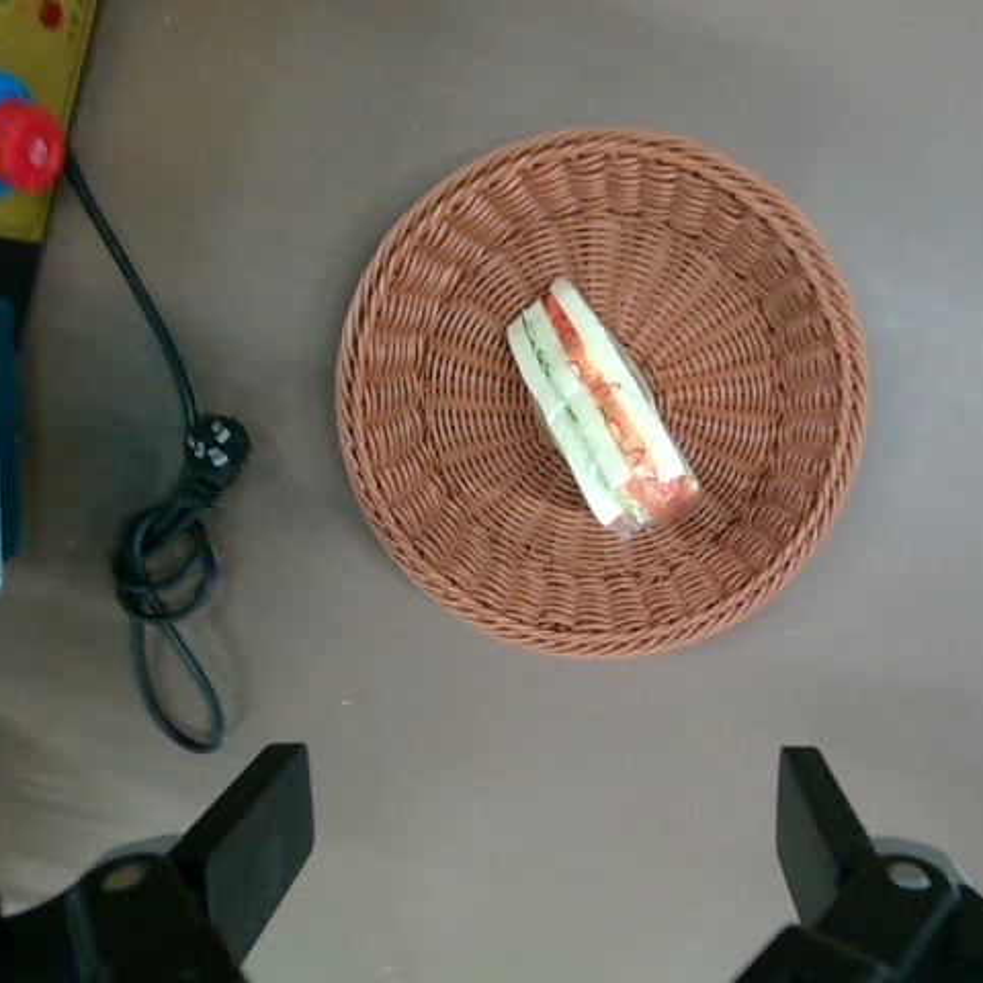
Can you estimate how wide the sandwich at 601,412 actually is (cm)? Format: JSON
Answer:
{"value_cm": 5.3}
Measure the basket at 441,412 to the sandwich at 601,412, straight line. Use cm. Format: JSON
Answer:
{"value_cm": 12.9}
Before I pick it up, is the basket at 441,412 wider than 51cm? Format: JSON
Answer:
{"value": false}
